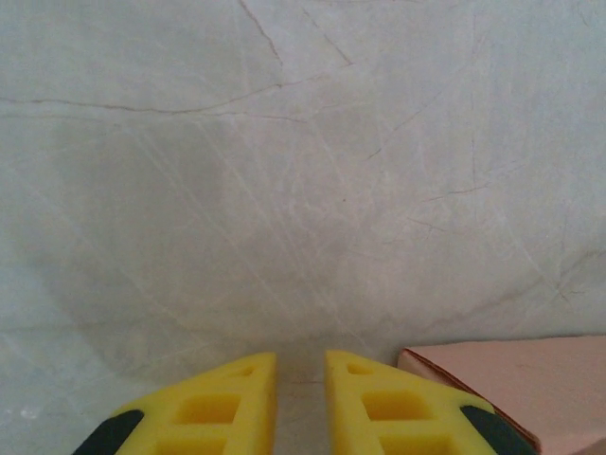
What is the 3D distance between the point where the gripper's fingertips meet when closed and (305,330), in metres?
0.01

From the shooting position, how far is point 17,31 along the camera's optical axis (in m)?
0.07

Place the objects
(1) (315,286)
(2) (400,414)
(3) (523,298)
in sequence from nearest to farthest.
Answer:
(2) (400,414) < (1) (315,286) < (3) (523,298)

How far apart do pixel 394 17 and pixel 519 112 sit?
4.9 cm

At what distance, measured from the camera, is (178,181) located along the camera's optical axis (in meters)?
0.08

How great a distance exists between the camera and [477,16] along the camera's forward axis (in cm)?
9.9

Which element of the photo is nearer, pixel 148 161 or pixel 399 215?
pixel 148 161

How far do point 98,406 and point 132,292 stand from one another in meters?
0.03

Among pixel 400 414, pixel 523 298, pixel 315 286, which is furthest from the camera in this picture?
pixel 523 298

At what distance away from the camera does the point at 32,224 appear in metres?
0.07

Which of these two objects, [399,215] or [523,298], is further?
[523,298]

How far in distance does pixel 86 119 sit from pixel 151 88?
14 millimetres

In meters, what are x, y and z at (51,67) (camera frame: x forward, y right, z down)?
(0.068, -0.045, -0.030)

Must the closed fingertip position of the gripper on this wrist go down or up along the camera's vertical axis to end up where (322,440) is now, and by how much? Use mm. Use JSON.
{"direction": "down", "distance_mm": 24}

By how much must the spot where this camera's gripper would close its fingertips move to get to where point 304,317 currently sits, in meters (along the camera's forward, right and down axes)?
(0.002, 0.001, -0.013)

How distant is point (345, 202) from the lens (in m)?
0.09

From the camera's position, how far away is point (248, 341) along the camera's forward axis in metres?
0.09

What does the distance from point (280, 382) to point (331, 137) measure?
0.206 ft

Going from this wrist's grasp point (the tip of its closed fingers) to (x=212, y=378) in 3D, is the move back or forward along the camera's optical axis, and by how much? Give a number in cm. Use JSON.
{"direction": "back", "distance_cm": 1.9}

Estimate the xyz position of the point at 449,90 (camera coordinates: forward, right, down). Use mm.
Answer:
(99, 41, -37)

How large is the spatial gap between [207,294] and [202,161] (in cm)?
3.0

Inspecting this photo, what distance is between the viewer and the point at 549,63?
11.0 cm

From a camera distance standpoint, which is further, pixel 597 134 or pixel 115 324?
pixel 597 134

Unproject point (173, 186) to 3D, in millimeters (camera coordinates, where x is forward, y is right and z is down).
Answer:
(79, -26, -9)

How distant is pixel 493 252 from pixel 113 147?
10.8 cm

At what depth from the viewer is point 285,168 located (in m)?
0.09

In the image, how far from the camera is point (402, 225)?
10.1 centimetres
